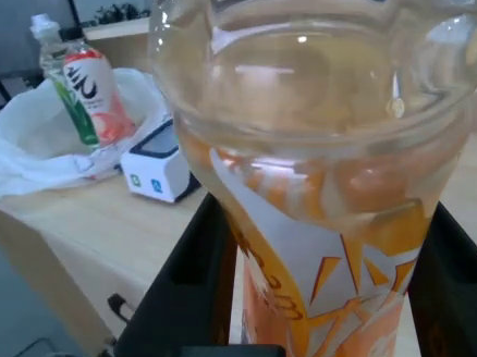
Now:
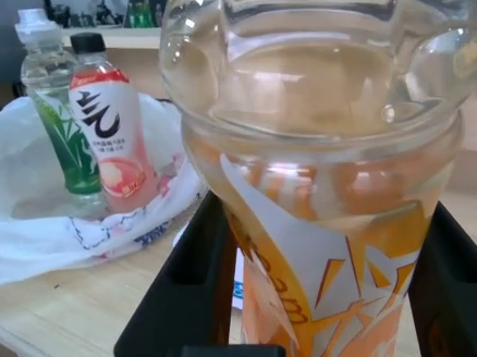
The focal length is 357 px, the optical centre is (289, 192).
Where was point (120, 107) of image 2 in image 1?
[96, 76]
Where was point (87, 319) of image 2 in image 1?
[75, 211]
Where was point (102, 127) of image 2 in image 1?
[86, 91]
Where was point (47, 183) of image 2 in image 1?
[72, 140]
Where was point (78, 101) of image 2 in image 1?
[68, 74]
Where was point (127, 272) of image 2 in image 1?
[105, 187]
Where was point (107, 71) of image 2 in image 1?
[85, 51]
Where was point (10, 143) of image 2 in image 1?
[44, 112]
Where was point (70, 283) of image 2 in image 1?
[71, 194]
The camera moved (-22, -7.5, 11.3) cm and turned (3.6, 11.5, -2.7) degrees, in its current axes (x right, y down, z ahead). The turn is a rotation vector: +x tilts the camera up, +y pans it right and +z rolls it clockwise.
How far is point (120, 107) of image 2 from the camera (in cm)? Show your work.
In image 1: (96, 76)
Lens distortion: small
With the camera's turn undone = (96, 76) rotated by (-3.6, -11.5, 2.7) degrees = (2, 74)
Disparity in x = 2 - 120 = -118 px
Pixels from centre = 2 - 289 = -287 px
Depth = (focal length * move right - pixels from centre * move ahead) / disparity = (357 * (-22) - (-287) * 11.3) / (-118) = (-7854 - (-3243.1)) / (-118) = -4610.9 / (-118) = 39.1 cm
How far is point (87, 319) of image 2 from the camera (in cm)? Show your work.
In image 1: (75, 211)
Lens distortion: small
With the camera's turn undone = (75, 211) rotated by (-3.6, -11.5, 2.7) degrees = (-40, 225)
Disparity in x = -40 - 87 = -127 px
Pixels from centre = -40 - 289 = -329 px
Depth = (focal length * move right - pixels from centre * move ahead) / disparity = (357 * (-22) - (-329) * 11.3) / (-127) = (-7854 - (-3717.7)) / (-127) = -4136.3 / (-127) = 32.6 cm
